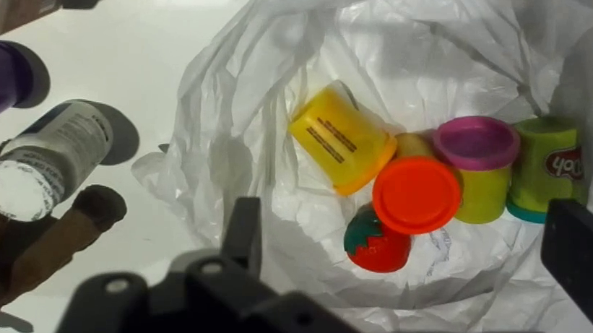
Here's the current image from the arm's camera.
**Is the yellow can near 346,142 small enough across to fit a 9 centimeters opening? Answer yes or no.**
yes

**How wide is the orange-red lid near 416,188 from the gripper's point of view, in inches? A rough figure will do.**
approx. 2 inches

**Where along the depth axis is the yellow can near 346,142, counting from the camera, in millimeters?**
approx. 313 millimeters

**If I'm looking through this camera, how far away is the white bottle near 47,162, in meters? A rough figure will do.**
approx. 0.29 meters

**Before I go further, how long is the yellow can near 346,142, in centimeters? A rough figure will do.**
approx. 6 centimeters

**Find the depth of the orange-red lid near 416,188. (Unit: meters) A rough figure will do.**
approx. 0.31 meters

